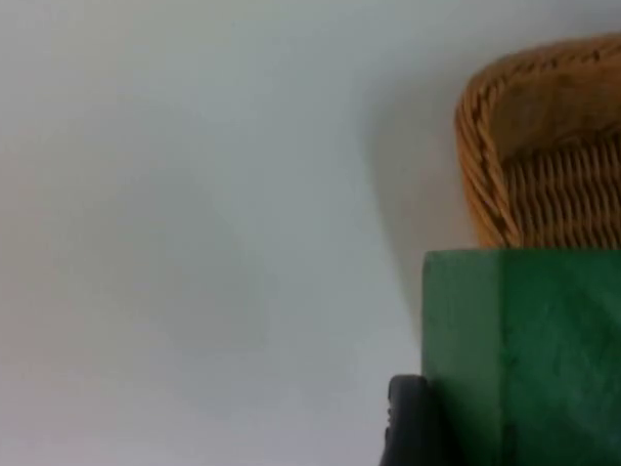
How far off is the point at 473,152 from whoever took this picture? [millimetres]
258 mm from the camera.
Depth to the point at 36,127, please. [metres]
Somewhere near 0.304 m.
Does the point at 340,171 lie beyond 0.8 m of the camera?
No
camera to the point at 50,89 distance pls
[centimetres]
It's roughly 30.9 cm from the lens.
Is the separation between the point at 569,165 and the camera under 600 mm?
Yes
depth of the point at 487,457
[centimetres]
Maybe 8.2 cm.
